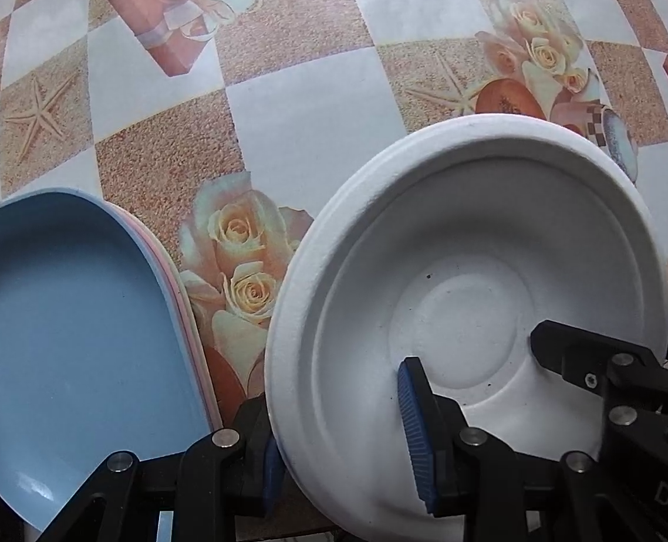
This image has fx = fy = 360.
> Is it more than 0.07 m from the camera to point <528, 56>? Yes or no?
Yes
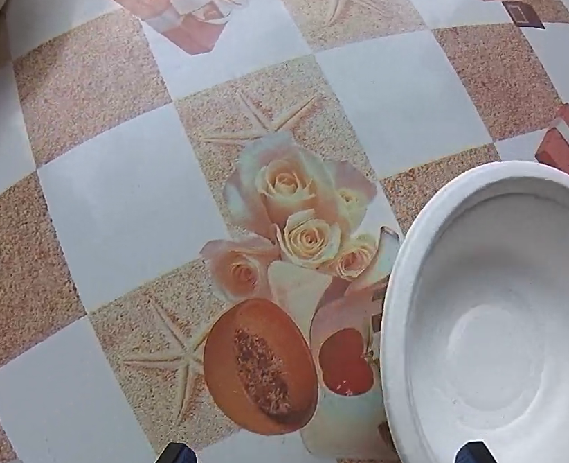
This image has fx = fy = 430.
> Is it more than 0.3 m from the camera to point <35, 254>? Yes or no?
No
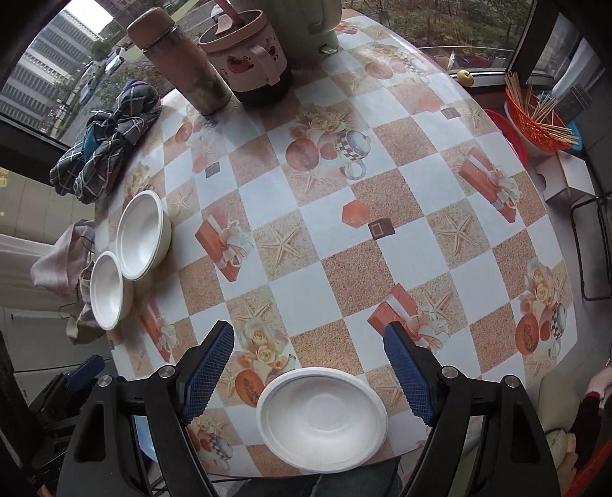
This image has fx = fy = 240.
> Is it more than 0.08 m from the camera to point <491, 281>? Yes or no?
Yes
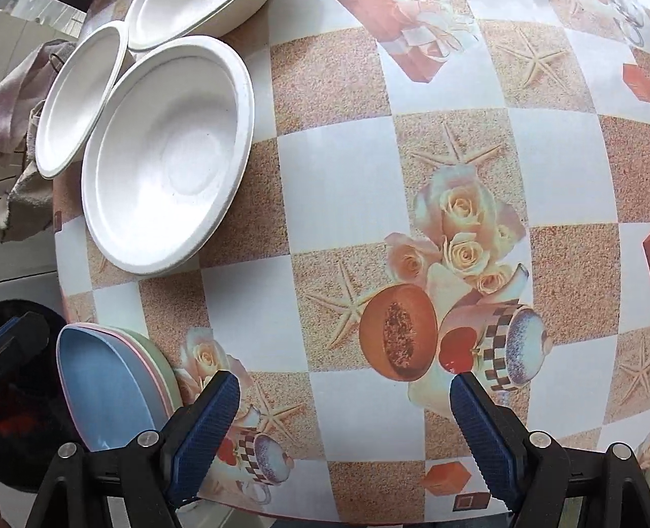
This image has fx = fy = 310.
> Is it more than 0.2 m from the camera to point <471, 226>? Yes or no?
No
